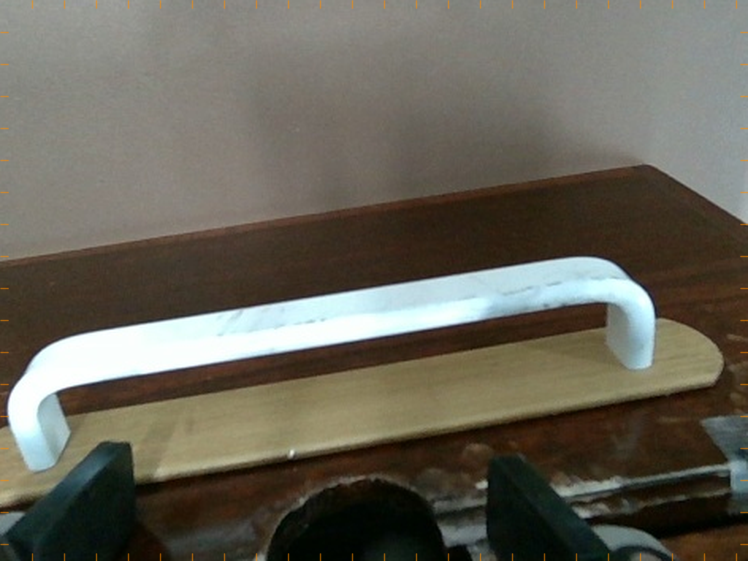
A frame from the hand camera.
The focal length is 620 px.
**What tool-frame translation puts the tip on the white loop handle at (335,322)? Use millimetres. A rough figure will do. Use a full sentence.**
I can touch the white loop handle at (335,322) with my fingertips by moving 6 millimeters to the right, 44 millimeters up and 14 millimeters back.

